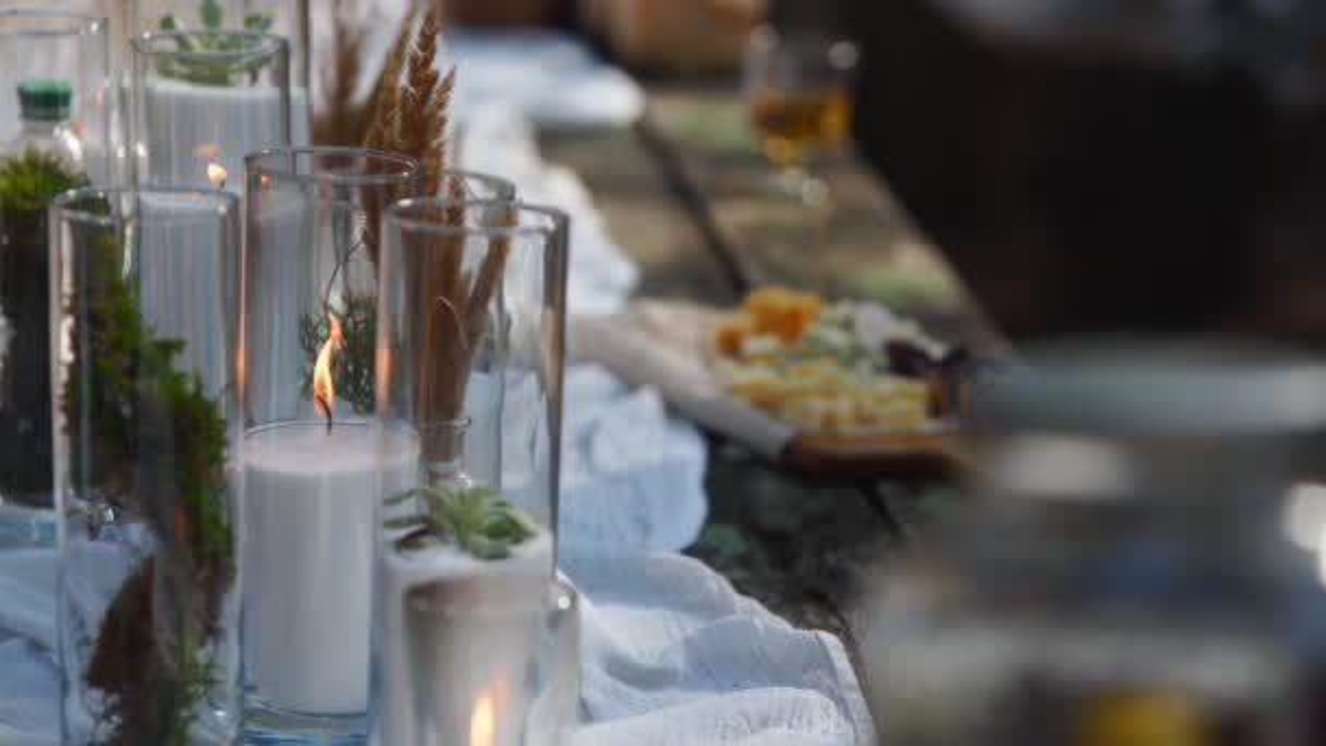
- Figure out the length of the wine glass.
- 14 centimetres
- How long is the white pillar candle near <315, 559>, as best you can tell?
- 14 centimetres
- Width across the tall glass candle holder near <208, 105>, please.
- 8 centimetres
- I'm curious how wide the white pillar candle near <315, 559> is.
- 6 centimetres
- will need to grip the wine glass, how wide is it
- 9 centimetres
